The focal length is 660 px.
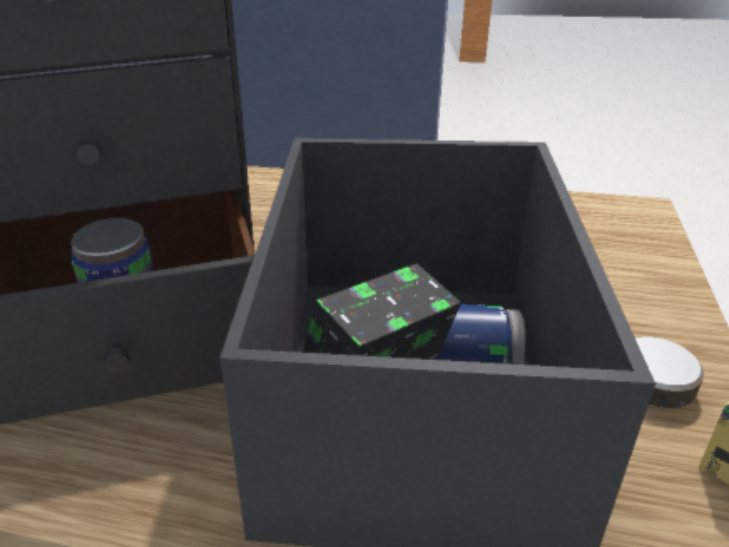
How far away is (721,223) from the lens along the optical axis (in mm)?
2297

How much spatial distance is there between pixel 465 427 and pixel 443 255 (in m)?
0.403

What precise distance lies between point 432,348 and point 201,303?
24.3 centimetres

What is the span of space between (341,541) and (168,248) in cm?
53.9

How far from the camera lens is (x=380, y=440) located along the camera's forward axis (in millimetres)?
513

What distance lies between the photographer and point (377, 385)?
1.574 ft

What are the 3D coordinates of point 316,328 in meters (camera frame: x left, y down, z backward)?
(0.045, 0.052, -0.618)

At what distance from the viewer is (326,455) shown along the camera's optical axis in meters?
0.527

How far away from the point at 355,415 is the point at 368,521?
4.98 inches

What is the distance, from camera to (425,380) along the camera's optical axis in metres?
0.474

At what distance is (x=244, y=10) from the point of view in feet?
5.592

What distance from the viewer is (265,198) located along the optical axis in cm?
113.0

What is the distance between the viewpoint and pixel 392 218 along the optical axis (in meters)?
0.848

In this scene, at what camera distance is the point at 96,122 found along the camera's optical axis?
685 millimetres

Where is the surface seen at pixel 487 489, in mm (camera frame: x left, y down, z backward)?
(-96, 170, -537)

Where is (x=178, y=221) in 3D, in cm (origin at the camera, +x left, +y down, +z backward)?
(27.5, -7.6, -94.5)
